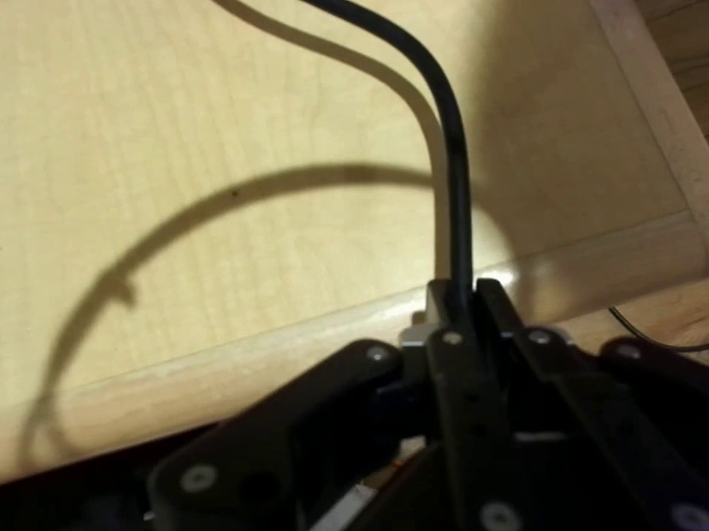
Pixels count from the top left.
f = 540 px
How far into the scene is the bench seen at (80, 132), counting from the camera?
24.5 centimetres.
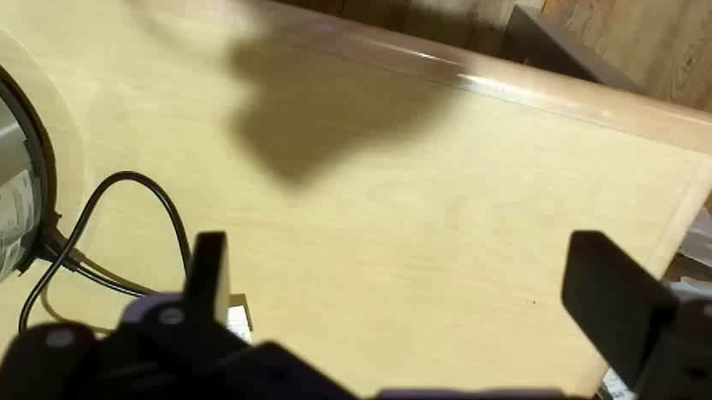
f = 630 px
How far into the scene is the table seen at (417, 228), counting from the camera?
56.1 centimetres.
